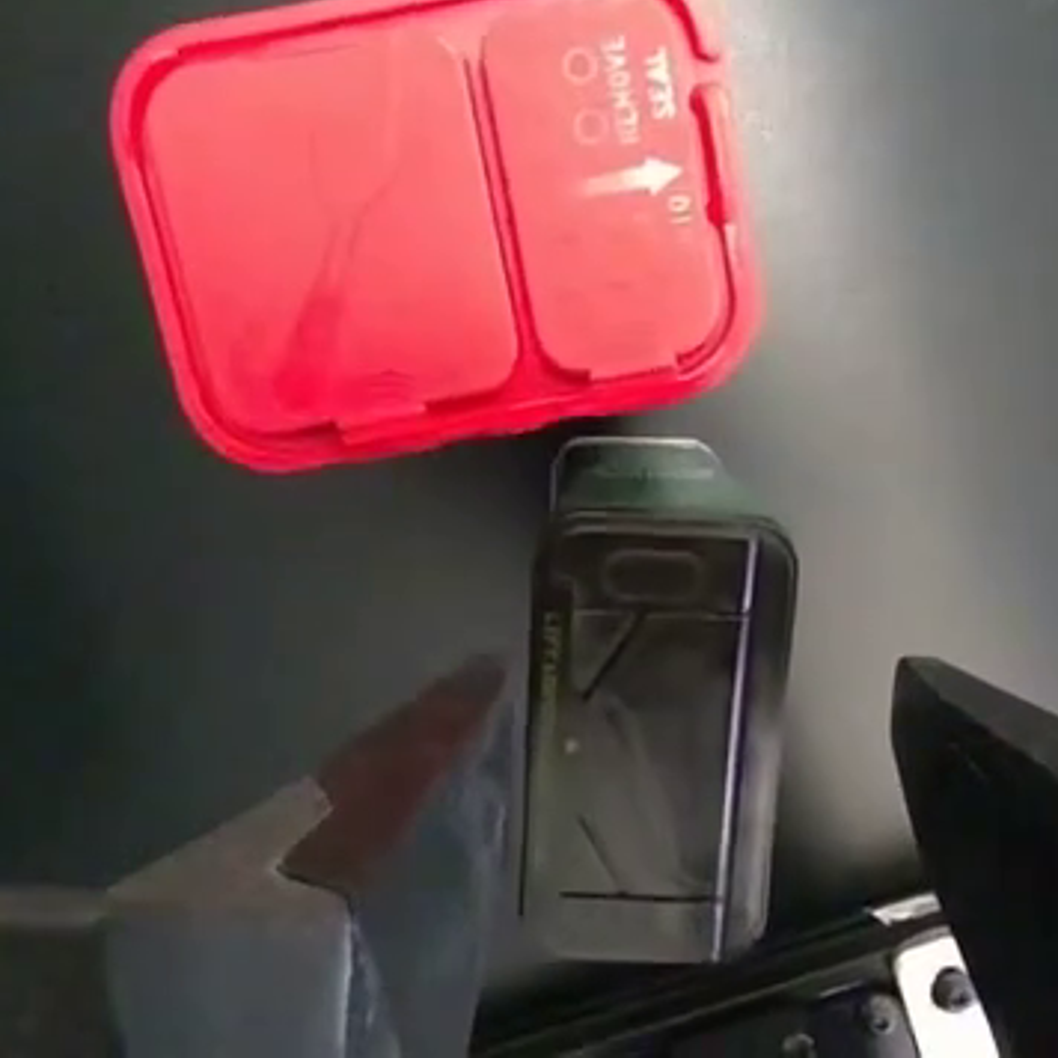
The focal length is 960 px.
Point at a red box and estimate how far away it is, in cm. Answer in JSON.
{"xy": [432, 179], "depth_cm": 9.8}
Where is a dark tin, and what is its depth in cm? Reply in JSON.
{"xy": [670, 563], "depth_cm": 10.7}
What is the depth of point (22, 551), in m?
0.188
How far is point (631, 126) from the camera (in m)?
0.098
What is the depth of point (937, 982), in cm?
19.0
